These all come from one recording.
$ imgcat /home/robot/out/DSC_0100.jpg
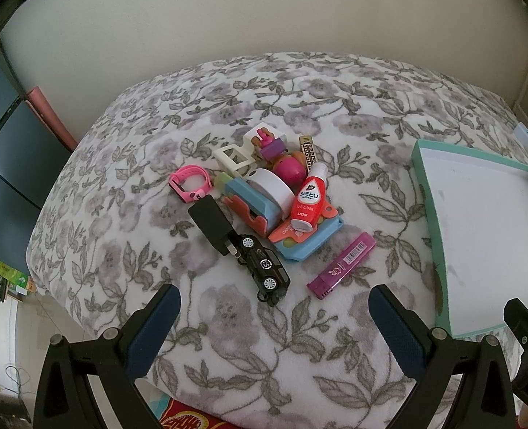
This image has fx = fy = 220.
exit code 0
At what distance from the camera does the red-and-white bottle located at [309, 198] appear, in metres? 0.201 m
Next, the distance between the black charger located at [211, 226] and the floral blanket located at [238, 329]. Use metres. 0.104 m
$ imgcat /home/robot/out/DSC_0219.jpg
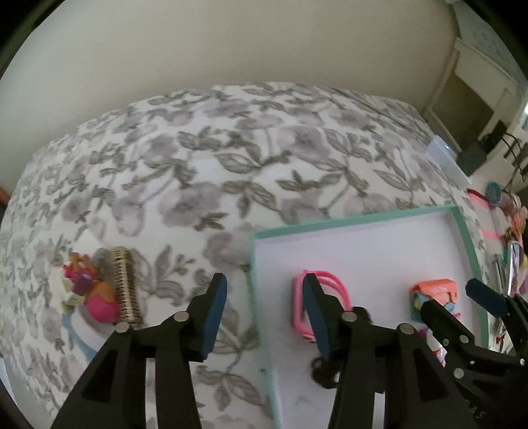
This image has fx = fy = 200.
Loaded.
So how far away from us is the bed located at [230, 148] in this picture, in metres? 0.250 m
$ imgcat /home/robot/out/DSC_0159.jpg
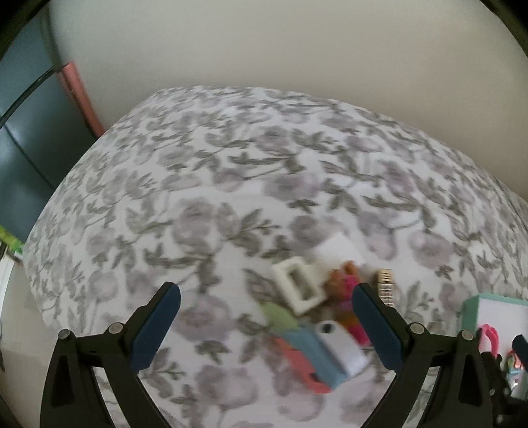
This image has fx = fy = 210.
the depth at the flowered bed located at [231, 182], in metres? 0.275 m
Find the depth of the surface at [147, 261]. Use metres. 0.229 m
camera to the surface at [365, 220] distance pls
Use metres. 0.236 m
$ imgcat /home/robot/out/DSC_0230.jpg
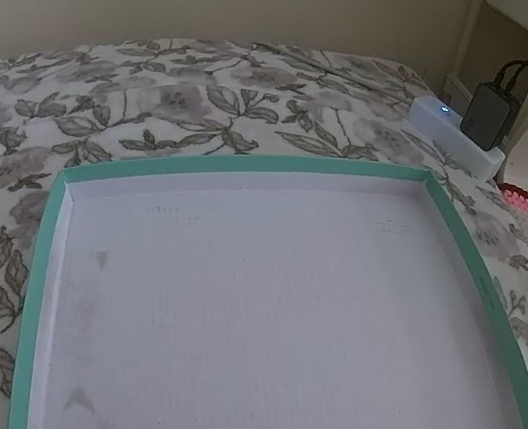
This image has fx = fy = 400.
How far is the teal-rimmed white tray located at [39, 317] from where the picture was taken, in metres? 0.185 m
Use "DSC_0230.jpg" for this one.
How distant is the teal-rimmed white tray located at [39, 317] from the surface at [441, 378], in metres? 0.242 m
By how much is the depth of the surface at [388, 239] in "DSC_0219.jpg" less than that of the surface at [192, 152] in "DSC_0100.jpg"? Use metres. 0.133 m
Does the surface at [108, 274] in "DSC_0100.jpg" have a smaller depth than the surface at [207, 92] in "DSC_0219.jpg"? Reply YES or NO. YES
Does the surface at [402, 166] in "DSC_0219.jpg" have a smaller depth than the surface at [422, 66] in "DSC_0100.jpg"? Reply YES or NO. YES
